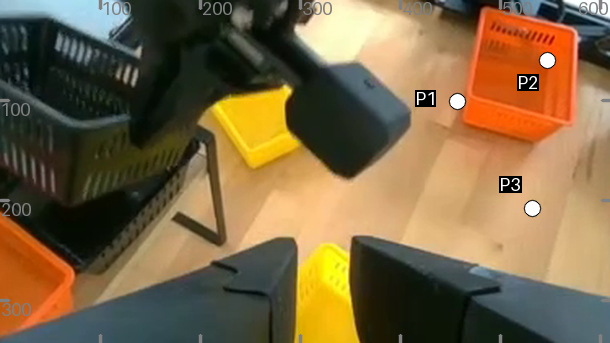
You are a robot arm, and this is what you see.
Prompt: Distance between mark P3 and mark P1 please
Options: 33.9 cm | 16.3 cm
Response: 16.3 cm

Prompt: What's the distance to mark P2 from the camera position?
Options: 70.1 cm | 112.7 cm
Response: 70.1 cm

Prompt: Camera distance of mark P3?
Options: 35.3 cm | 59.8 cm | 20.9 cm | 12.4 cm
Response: 59.8 cm

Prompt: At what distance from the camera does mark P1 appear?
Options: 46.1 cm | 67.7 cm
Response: 67.7 cm

